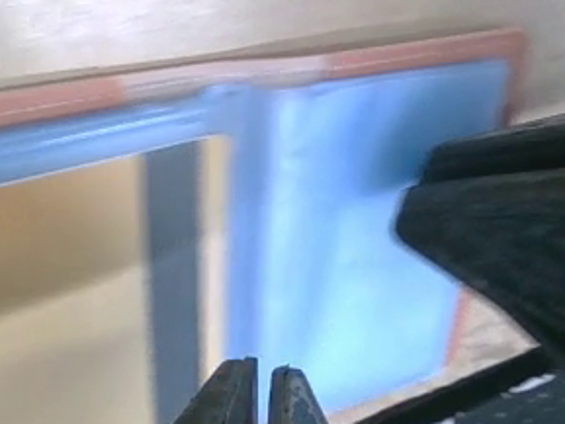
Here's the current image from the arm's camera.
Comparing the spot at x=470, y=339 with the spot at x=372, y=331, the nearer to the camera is the spot at x=372, y=331.
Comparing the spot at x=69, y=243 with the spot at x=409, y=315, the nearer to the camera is the spot at x=69, y=243.
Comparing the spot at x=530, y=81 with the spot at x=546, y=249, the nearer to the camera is the spot at x=546, y=249.
